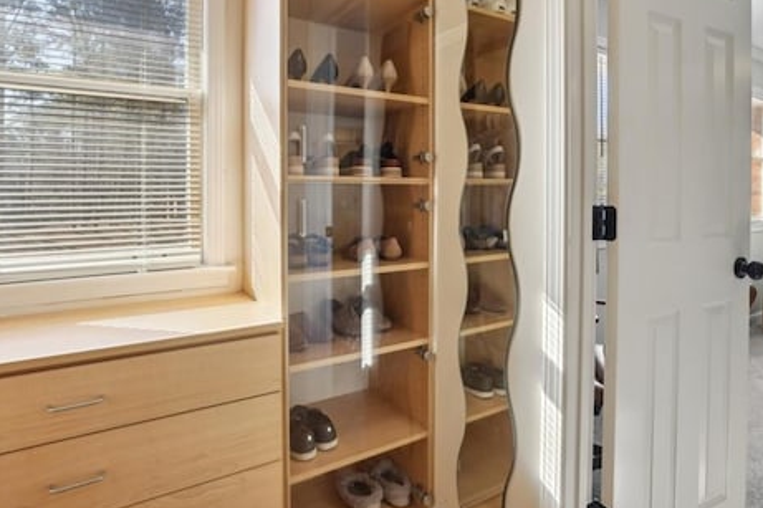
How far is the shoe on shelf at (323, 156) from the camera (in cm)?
163.1
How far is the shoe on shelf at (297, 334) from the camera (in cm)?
155.0
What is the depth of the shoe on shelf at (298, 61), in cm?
152.0
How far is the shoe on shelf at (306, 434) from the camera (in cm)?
149.9
